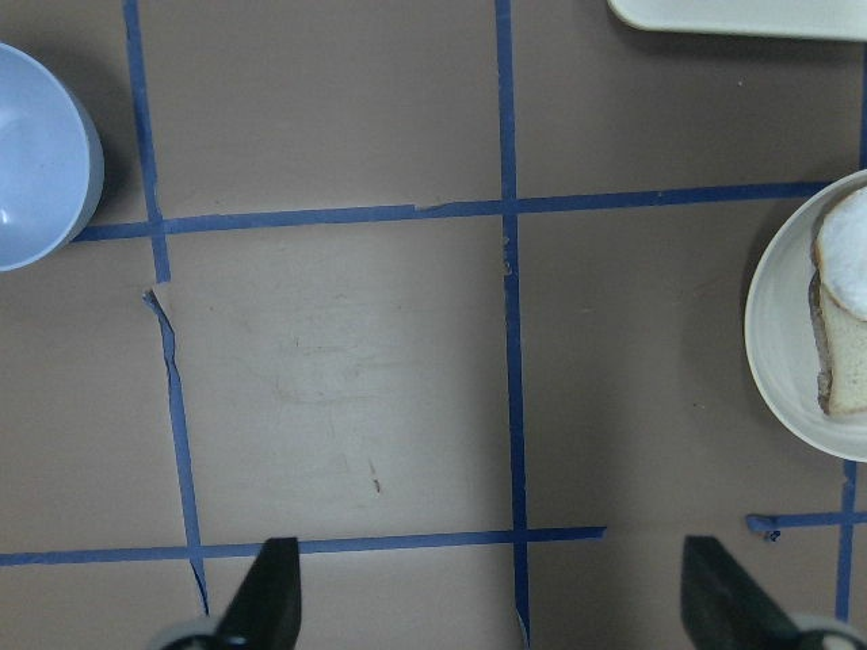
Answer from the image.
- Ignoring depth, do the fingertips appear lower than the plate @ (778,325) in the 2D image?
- yes
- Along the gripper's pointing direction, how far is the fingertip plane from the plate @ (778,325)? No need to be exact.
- 0.28 m
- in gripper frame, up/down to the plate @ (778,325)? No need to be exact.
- up 0.03 m
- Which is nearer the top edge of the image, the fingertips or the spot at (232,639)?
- the fingertips
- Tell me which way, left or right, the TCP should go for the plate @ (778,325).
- right
